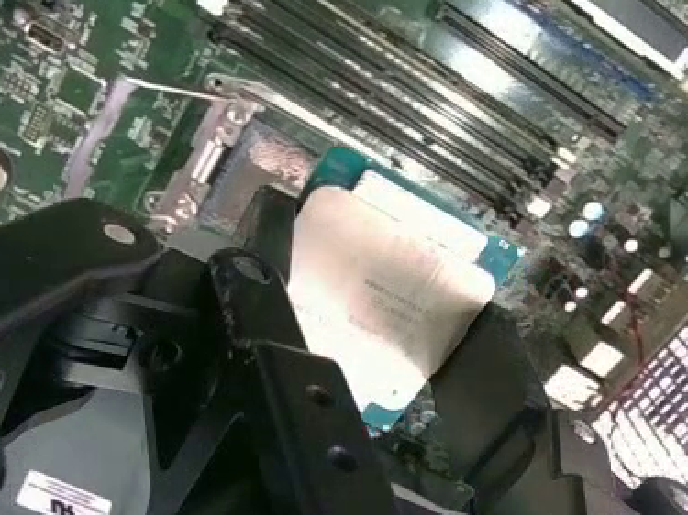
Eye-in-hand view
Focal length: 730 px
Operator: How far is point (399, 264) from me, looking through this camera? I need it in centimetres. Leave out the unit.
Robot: 14.4
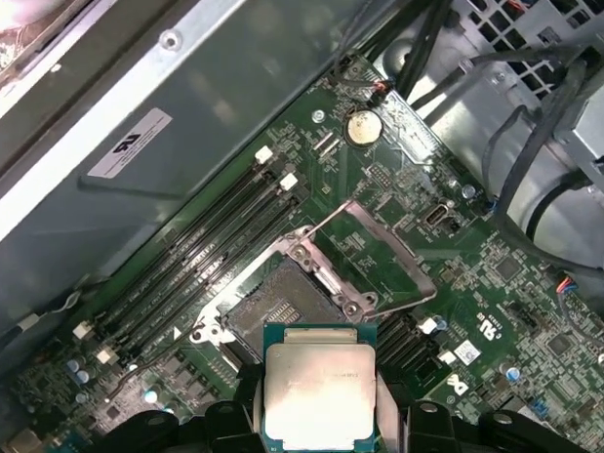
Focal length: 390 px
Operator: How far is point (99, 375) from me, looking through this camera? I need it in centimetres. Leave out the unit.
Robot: 24.3
